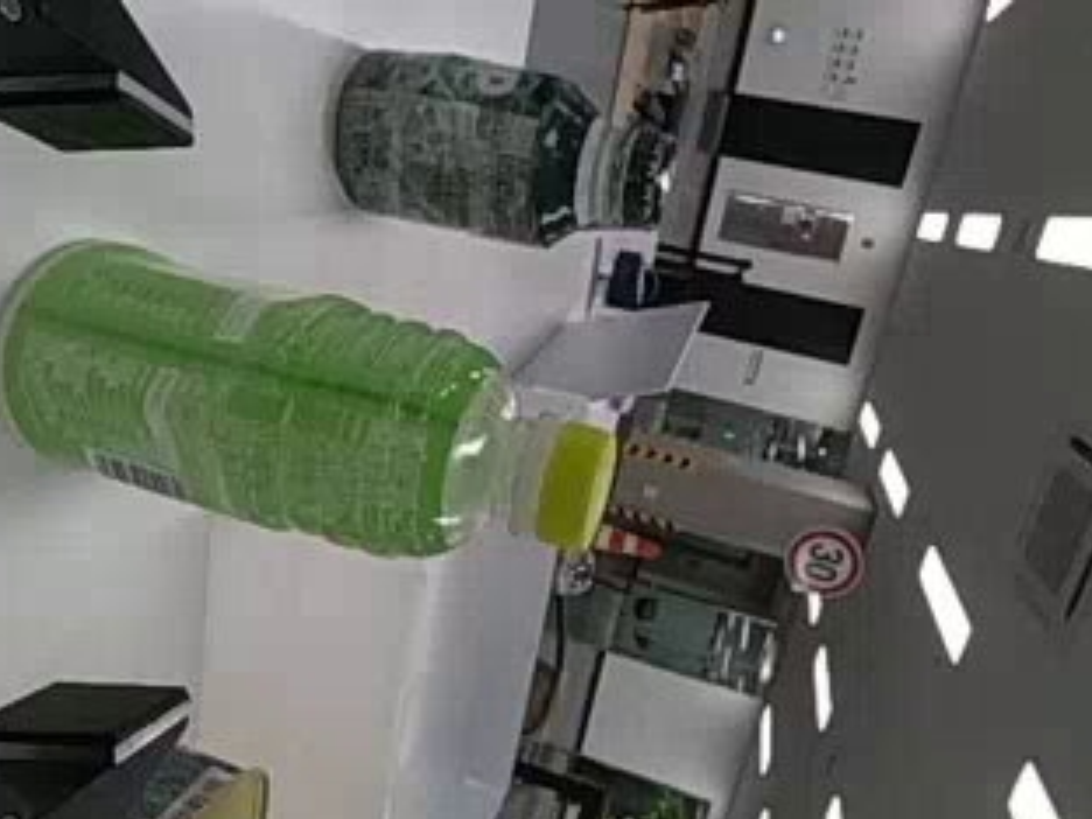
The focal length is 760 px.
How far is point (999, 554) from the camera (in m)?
4.399
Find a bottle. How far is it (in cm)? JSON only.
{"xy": [313, 414], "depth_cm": 16.8}
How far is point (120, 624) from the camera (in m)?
0.261
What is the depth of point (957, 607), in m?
4.824
